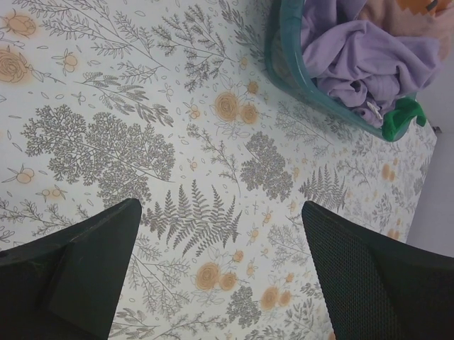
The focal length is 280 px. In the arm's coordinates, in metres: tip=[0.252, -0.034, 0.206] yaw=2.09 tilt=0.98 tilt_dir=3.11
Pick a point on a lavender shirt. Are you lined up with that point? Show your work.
Lavender shirt: at (362, 61)
Going straight down, the gripper lands at: (112, 175)
Offset right in the image ≈ 0.276 m
Offset up in the image ≈ 0.143 m
Image right, in the arm's axes = (cos(yaw), sin(yaw)) = (cos(2.09), sin(2.09)) = (-0.496, 0.868)
Image up, in the arm's axes = (-sin(yaw), cos(yaw)) = (-0.868, -0.496)
Move = offset right × image right + offset up × image up = 0.276 × (-0.496, 0.868) + 0.143 × (-0.868, -0.496) = (-0.261, 0.169) m
New position = tip + move = (0.252, -0.034) + (-0.261, 0.169) = (-0.009, 0.135) m
Length of the move = √((-0.261)² + 0.169²) = 0.311 m
Lined up (within 0.02 m)? 0.311 ≥ 0.02, so no
